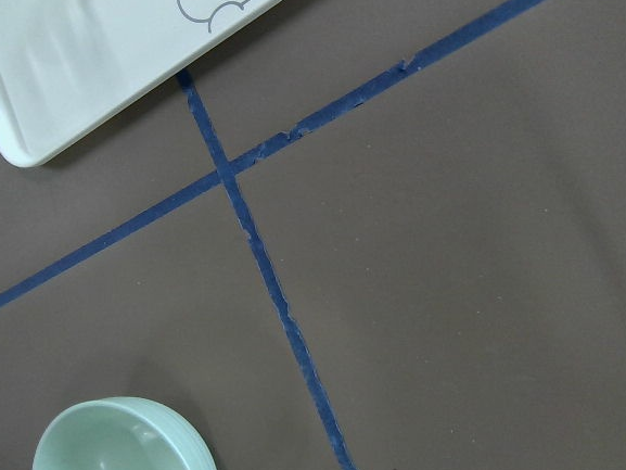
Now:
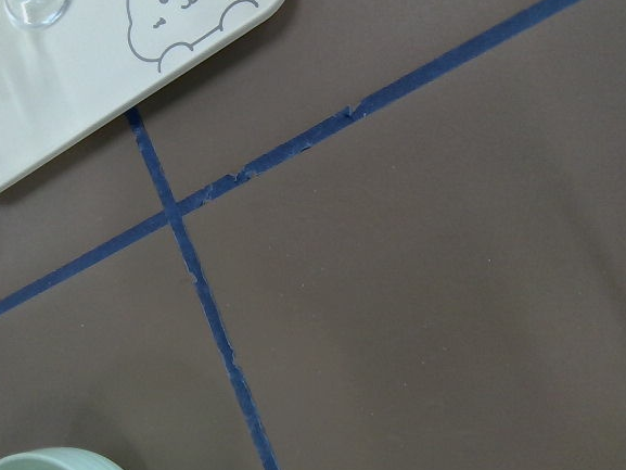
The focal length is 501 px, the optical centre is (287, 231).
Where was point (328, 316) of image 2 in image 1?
[382, 269]
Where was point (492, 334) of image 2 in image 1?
[547, 283]
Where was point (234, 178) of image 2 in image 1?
[287, 136]
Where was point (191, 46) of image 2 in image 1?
[241, 4]
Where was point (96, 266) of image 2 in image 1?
[150, 226]
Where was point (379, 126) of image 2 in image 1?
[433, 80]
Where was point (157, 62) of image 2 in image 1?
[207, 22]
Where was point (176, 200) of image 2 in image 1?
[228, 159]
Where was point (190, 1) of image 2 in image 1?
out of view
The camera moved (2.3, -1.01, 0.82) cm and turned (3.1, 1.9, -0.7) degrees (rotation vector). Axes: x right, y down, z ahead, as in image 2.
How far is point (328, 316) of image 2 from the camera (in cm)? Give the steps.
Match in image 1: (382, 269)
Lens distortion: small
Without the rotation = (382, 269) rotated by (-3.1, -1.9, 0.7) degrees = (365, 297)
Disparity in x = 365 - 328 = 37 px
Pixels from centre = 365 - 287 = 78 px
Depth = (focal length * move right - pixels from centre * move ahead) / disparity = (501 * 2.3 - 78 * 0.82) / 37 = (1152.3 - 63.96) / 37 = 1088.34 / 37 = 29.4 cm
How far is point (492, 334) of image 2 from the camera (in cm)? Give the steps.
Match in image 1: (547, 283)
Lens distortion: small
Without the rotation = (547, 283) rotated by (-3.1, -1.9, 0.7) degrees = (527, 313)
Disparity in x = 527 - 492 = 35 px
Pixels from centre = 527 - 287 = 240 px
Depth = (focal length * move right - pixels from centre * move ahead) / disparity = (501 * 2.3 - 240 * 0.82) / 35 = (1152.3 - 196.8) / 35 = 955.5 / 35 = 27.3 cm
